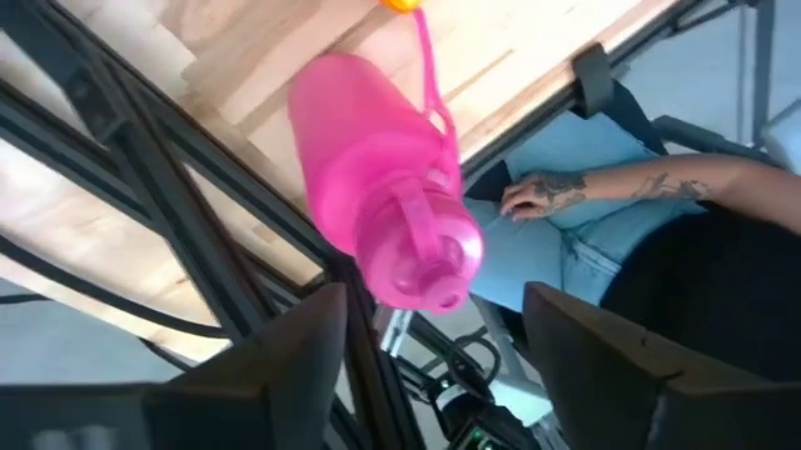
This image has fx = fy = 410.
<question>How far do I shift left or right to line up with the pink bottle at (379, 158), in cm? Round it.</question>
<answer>Roughly 2 centimetres to the left.</answer>
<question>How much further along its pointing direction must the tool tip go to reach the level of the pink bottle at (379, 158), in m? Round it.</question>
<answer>Close to 0.07 metres.</answer>
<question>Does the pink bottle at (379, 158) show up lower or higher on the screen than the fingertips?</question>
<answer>In the image, the pink bottle at (379, 158) appears higher than the fingertips.</answer>
